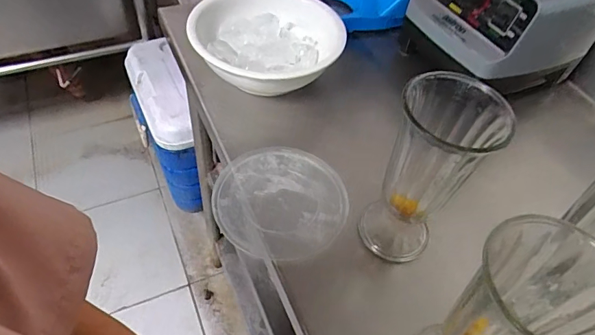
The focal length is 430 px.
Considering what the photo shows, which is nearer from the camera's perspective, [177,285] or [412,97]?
[412,97]

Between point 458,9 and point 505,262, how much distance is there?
1.530 feet

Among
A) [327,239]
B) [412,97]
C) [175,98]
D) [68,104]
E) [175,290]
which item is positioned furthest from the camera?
[68,104]

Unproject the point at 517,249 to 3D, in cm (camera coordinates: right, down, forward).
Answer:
(14.5, 5.4, 28.0)

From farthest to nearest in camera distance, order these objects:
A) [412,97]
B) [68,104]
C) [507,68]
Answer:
[68,104] → [507,68] → [412,97]

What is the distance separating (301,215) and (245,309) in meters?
0.754

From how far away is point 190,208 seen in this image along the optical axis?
1.315 metres

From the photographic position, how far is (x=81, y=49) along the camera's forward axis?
55.40 inches

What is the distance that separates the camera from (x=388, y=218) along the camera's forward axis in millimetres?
453

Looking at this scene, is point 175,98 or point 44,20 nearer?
point 175,98

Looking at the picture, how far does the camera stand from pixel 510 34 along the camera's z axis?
547 millimetres

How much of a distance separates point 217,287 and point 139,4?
919 millimetres

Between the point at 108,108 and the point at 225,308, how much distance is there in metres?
0.964

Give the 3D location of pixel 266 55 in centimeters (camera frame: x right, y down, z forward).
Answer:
(-4.3, -15.6, 59.6)

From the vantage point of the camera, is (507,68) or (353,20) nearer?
(507,68)

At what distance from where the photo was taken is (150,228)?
1.459 metres

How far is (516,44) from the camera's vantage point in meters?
0.537

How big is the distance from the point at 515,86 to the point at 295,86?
339 mm

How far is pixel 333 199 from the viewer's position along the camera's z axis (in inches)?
19.05

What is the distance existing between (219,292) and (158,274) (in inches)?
8.47

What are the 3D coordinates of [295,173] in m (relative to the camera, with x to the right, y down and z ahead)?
(-0.003, 0.007, 0.503)

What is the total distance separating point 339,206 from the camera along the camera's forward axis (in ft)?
1.575

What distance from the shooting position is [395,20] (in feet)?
2.413
